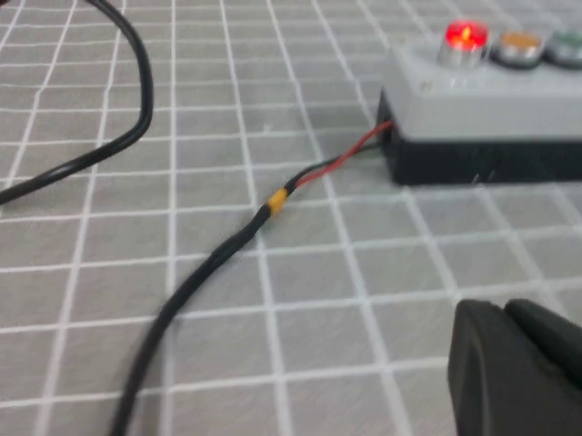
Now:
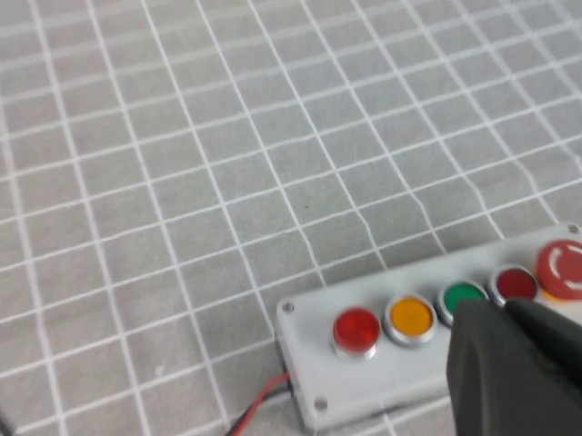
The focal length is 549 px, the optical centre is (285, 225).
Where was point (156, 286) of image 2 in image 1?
[274, 87]
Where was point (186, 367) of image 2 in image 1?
[290, 130]
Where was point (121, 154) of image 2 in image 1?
[260, 24]
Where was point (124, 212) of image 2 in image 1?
[255, 49]
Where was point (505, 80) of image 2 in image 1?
out of view
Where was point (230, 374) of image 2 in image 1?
[330, 140]
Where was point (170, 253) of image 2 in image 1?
[289, 73]
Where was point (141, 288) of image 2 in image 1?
[260, 86]
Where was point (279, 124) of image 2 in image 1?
[399, 26]
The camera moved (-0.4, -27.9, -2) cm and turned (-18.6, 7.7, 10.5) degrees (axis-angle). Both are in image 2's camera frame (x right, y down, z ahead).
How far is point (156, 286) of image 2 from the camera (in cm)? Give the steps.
Match in image 1: (274, 87)
Lens distortion: small
Without the rotation = (274, 87) rotated by (18.6, -7.7, -10.5) degrees = (144, -118)
Disparity in y = -118 − 286 = -404 px
Pixels from centre = -118 − 225 = -343 px
Depth = (focal length × move down − pixels from centre × move ahead) / disparity = (549 × (-27.9) − (-343) × (-2)) / (-404) = (-15317.1 − 686) / (-404) = -16003.1 / (-404) = 39.6 cm
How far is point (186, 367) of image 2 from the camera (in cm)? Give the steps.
Match in image 1: (290, 130)
Lens distortion: small
Without the rotation = (290, 130) rotated by (18.6, -7.7, -10.5) degrees = (174, -65)
Disparity in y = -65 − 367 = -432 px
Pixels from centre = -65 − 225 = -290 px
Depth = (focal length × move down − pixels from centre × move ahead) / disparity = (549 × (-27.9) − (-290) × (-2)) / (-432) = (-15317.1 − 580) / (-432) = -15897.1 / (-432) = 36.8 cm
